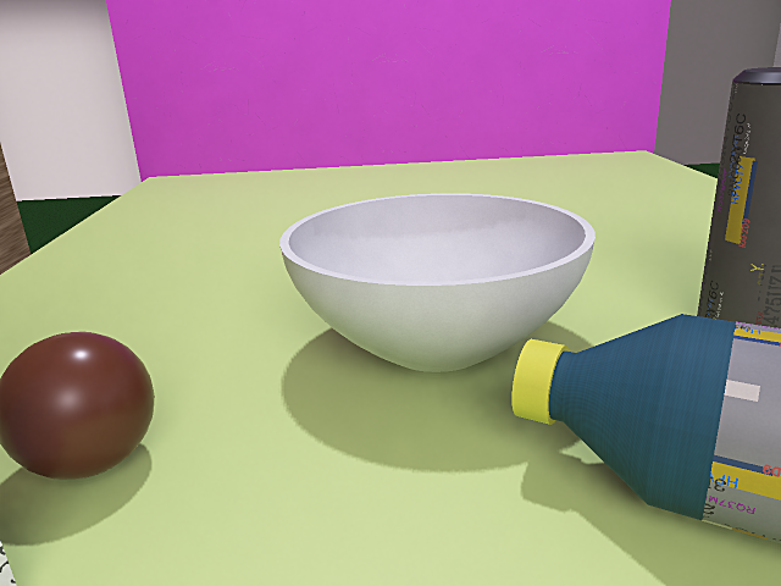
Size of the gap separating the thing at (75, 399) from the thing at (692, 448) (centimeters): 14.0
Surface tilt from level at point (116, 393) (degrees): 66
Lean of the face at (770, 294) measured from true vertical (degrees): 0
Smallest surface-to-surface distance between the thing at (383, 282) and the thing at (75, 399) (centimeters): 7.3
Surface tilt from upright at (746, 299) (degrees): 0
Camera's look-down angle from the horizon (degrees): 22
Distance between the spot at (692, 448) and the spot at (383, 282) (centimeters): 12.3
